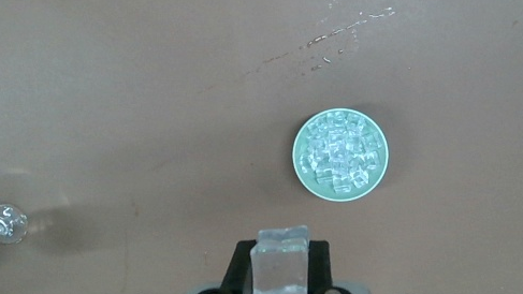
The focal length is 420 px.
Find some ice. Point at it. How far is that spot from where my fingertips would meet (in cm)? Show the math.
Where the fingertips would meet: at (282, 263), depth ≈ 16.4 cm
Ice: at (279, 255), depth ≈ 13.9 cm
Forward = object depth - fingertip depth = 13.9 - 16.4 = -2.5 cm
Right of the fingertips ≈ 0.1 cm
Down from the fingertips ≈ -1.1 cm
Straight-line distance = √(forward² + right² + down²) = √((-2.5)² + 0.1² + (-1.1)²) = 2.7 cm
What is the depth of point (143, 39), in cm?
62.6
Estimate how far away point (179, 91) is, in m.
0.635
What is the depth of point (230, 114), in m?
0.637
